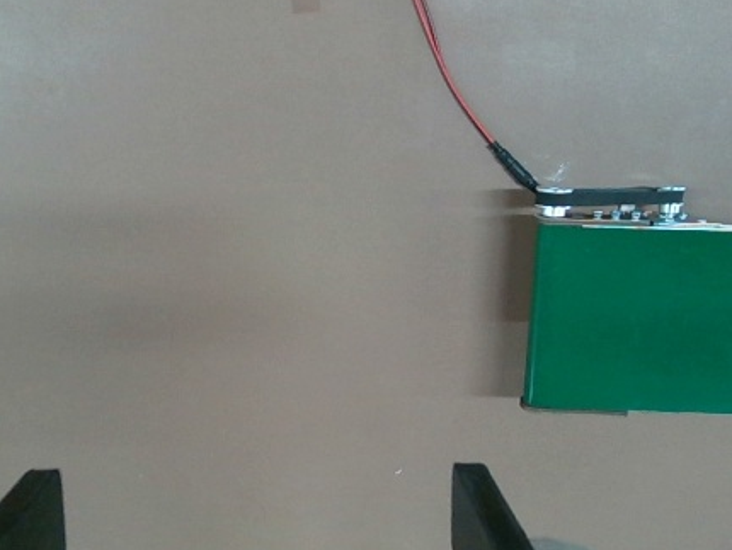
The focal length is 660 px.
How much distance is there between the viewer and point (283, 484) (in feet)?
2.099

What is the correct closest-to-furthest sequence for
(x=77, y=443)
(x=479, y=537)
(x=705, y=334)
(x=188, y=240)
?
(x=479, y=537)
(x=705, y=334)
(x=188, y=240)
(x=77, y=443)

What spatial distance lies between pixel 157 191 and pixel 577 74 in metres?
0.370

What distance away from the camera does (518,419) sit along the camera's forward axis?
0.628 m

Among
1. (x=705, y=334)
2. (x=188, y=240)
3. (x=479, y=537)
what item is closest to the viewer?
(x=479, y=537)

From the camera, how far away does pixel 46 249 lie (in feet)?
1.887

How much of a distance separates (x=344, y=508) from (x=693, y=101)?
47.6 centimetres

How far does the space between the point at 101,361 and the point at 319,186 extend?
264 mm

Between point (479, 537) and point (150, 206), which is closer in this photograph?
point (479, 537)

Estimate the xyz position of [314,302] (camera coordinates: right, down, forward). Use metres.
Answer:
(-0.048, 0.024, 0.595)

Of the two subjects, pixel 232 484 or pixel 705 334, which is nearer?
pixel 705 334

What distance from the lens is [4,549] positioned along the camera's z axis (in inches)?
4.63

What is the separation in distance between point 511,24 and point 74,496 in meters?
0.596

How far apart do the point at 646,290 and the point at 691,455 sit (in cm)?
20.6

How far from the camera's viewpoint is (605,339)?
1.758 feet

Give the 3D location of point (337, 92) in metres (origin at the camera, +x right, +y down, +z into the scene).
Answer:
(-0.024, -0.154, 0.548)

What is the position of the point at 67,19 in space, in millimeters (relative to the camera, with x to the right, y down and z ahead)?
(-254, -217, 525)

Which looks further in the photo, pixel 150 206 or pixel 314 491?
pixel 314 491

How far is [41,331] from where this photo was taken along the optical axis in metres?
0.595

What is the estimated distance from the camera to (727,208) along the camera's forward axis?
0.581 meters

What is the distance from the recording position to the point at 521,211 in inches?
22.76

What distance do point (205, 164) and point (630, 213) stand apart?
0.349m

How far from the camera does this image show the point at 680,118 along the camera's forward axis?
1.840 ft
